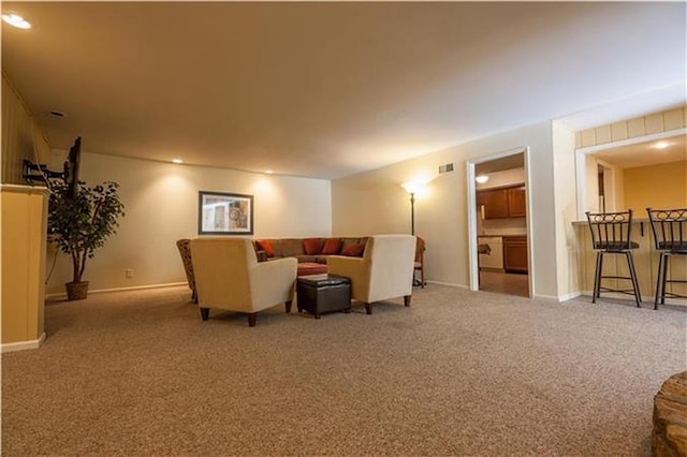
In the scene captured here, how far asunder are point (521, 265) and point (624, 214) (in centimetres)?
340

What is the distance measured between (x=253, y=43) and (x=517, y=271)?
6.88 metres

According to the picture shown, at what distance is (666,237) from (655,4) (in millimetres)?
2818

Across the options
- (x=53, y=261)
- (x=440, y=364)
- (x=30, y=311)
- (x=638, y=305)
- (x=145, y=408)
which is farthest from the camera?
(x=53, y=261)

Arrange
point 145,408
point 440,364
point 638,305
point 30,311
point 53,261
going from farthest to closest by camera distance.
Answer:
1. point 53,261
2. point 638,305
3. point 30,311
4. point 440,364
5. point 145,408

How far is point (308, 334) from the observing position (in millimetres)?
2732

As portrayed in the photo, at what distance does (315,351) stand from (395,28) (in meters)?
2.37

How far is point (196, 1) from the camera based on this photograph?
1.92 metres

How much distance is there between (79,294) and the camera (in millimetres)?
4543

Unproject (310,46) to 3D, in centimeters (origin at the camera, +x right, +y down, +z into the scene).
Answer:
(-25, -139, 240)

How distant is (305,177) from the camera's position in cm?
748

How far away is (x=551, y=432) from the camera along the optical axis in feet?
4.34

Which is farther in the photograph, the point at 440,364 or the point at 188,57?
the point at 188,57

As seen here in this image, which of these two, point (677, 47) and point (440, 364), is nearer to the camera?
point (440, 364)

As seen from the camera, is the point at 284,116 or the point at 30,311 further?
the point at 284,116

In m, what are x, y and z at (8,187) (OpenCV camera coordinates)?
(-2.53, -0.31, 2.38)

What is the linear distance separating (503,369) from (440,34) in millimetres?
2309

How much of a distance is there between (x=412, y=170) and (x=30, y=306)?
5.24 metres

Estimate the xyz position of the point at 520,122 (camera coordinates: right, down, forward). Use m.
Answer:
(2.29, -1.37, 4.10)

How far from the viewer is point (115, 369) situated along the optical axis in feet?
6.69

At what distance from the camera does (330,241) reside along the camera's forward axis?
671 centimetres

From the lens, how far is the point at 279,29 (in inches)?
86.7

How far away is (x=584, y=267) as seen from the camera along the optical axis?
427cm
